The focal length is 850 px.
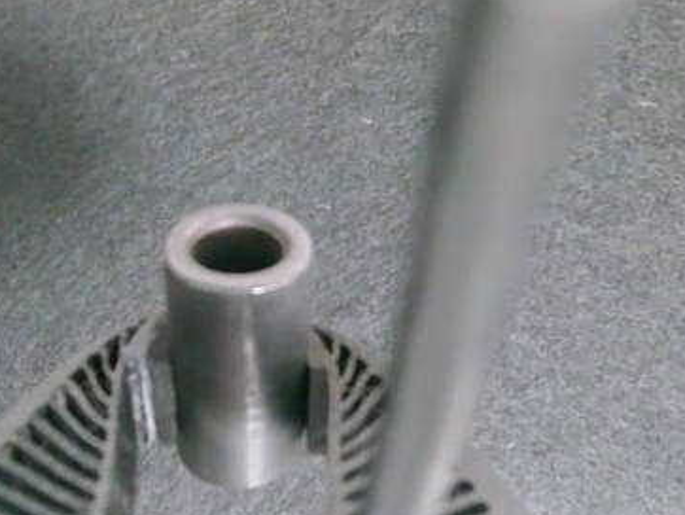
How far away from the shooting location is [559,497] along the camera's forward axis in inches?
8.00

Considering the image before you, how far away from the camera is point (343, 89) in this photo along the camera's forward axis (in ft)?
0.67

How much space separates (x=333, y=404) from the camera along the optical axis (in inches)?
4.47

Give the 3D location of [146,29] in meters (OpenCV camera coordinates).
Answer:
(-0.047, -0.054, 0.199)

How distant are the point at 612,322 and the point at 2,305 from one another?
0.465 ft

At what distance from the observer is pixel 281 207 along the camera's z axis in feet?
0.65

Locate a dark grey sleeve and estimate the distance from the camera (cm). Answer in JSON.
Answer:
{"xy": [237, 317], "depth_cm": 10.7}

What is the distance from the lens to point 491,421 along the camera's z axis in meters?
0.20

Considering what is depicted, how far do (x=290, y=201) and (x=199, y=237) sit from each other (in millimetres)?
87

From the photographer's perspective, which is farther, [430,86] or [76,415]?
[430,86]

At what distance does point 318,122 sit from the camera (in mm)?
203

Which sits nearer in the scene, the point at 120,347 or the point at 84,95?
the point at 120,347

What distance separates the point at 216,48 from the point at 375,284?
68 mm

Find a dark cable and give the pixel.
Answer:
(508, 144)

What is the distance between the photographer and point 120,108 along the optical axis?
19.6cm

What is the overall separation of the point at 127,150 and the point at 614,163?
117 mm

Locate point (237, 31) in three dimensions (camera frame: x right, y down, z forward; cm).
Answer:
(-2.5, -5.4, 20.2)

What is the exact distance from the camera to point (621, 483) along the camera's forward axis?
20.6cm
